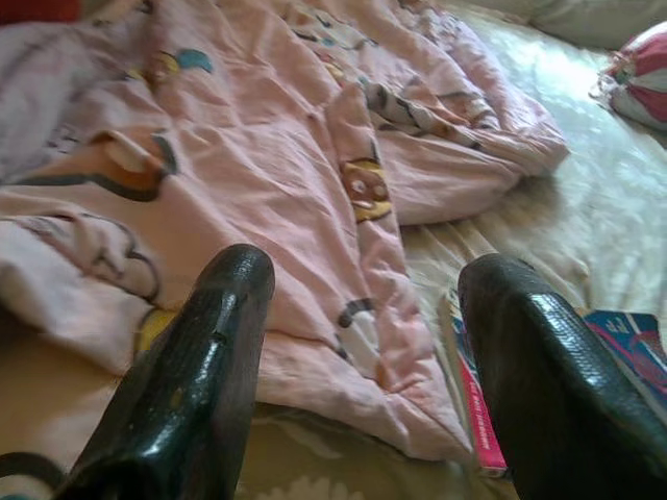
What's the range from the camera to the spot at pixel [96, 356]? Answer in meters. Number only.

0.237

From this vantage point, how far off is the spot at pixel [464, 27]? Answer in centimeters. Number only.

88.7

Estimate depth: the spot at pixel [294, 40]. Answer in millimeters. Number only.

652

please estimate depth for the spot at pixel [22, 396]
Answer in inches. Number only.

8.9

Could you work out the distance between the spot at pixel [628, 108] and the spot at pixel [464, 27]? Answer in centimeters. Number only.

38.1

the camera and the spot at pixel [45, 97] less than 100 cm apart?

Yes

